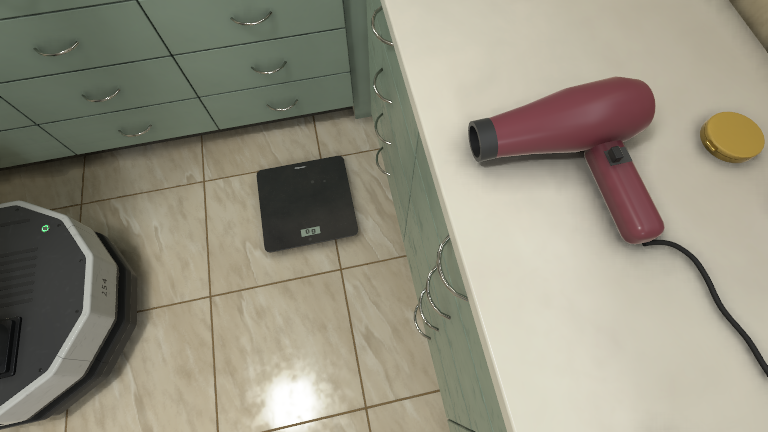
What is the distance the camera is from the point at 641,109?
1.538 ft

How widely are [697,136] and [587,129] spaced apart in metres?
0.193

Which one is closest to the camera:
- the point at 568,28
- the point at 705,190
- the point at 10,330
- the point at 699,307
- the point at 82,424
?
the point at 699,307

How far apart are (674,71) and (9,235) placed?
1.481 m

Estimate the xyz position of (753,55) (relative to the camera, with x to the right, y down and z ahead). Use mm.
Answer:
(530, -230, 594)

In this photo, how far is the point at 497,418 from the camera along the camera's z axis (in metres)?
0.548

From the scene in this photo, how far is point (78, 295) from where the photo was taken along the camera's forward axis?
1.008m

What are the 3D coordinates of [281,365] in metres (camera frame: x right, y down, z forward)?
(-0.294, 0.429, 1.186)

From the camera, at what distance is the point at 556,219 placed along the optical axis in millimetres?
497

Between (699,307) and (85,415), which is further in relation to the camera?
(85,415)

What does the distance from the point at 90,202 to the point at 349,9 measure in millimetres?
1064

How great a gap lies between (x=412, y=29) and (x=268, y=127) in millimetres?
998

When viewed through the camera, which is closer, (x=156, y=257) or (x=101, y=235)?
(x=101, y=235)

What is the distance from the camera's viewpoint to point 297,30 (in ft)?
3.531

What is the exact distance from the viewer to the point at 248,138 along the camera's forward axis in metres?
1.479

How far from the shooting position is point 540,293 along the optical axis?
46.2cm

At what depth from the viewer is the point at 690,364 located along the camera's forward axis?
1.423 feet

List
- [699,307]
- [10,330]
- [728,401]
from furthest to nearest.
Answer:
1. [10,330]
2. [699,307]
3. [728,401]

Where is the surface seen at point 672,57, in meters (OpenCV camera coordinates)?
(0.413, -0.227, 0.593)

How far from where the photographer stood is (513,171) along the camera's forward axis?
0.522 metres

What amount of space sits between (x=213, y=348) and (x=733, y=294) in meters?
1.195

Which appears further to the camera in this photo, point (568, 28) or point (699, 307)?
point (568, 28)

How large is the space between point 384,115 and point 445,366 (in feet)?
2.053
